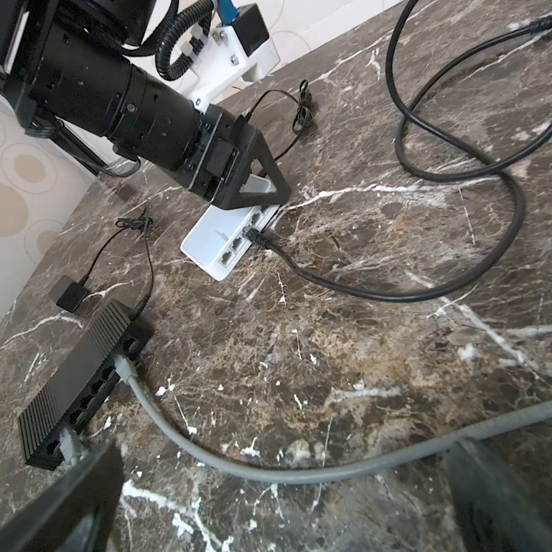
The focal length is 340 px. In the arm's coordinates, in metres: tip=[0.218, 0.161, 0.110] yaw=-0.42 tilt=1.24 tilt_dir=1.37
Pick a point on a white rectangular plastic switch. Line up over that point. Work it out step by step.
White rectangular plastic switch: pixel (216, 244)
Where the gripper would land: (397, 506)
Offset right in the picture ≈ -0.123 m
Offset up in the picture ≈ 0.202 m
Picture right, in the arm's axes = (cos(yaw), sin(yaw)) = (cos(-0.42), sin(-0.42)) = (0.913, -0.408)
Picture up, in the arm's axes = (-sin(yaw), cos(yaw)) = (0.408, 0.913)
Move = offset right × picture right + offset up × picture up = -0.123 × (0.913, -0.408) + 0.202 × (0.408, 0.913) = (-0.030, 0.235) m
Goal = tip + move = (0.218, 0.161) + (-0.030, 0.235) = (0.188, 0.396) m
Distance to move = √((-0.030)² + 0.235²) = 0.237 m
Already lined up (within 0.02 m)? 0.237 ≥ 0.02, so no
